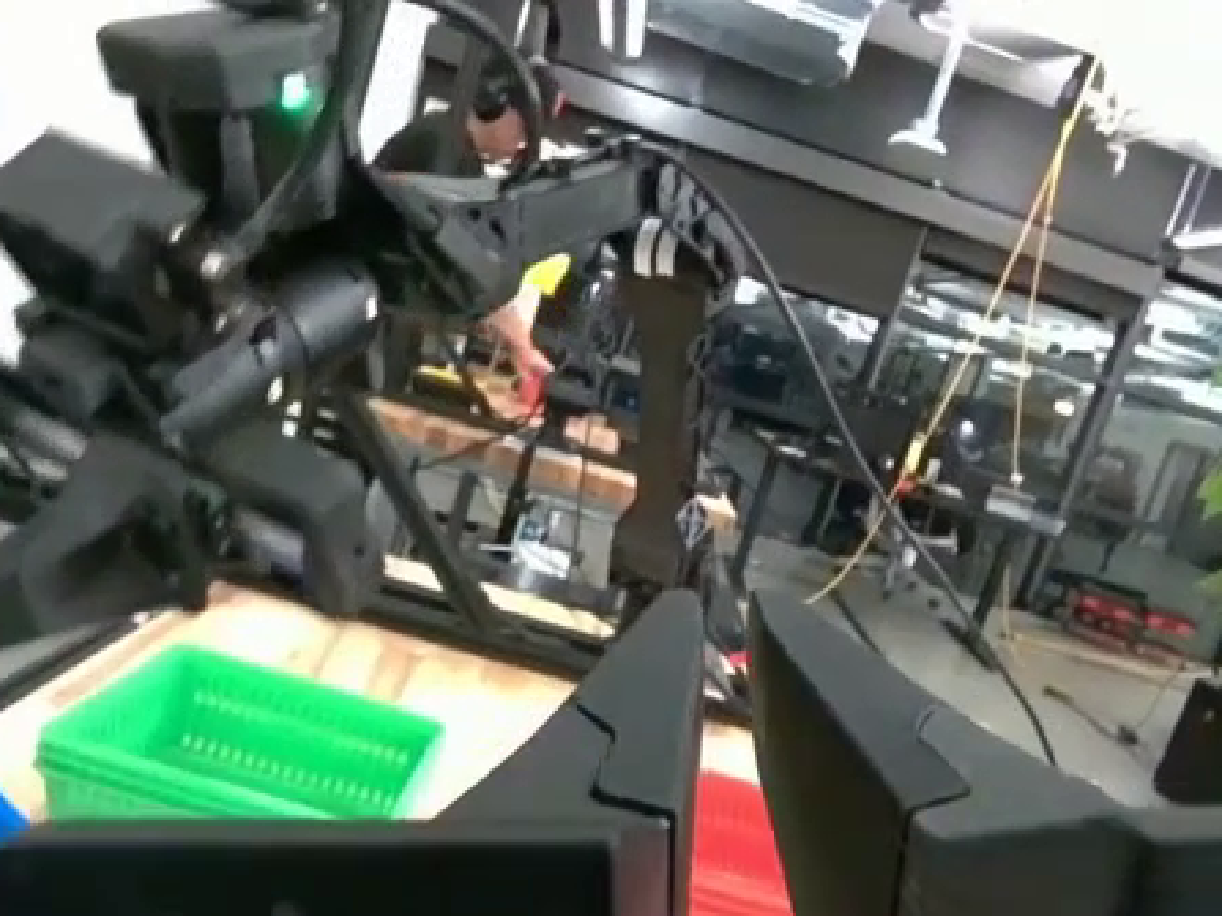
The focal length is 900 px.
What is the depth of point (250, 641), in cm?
67.6
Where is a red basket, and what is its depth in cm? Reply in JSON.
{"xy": [734, 846], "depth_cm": 51.6}
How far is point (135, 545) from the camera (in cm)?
25.4
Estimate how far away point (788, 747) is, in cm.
8.6
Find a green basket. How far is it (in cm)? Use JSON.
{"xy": [211, 739], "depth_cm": 47.3}
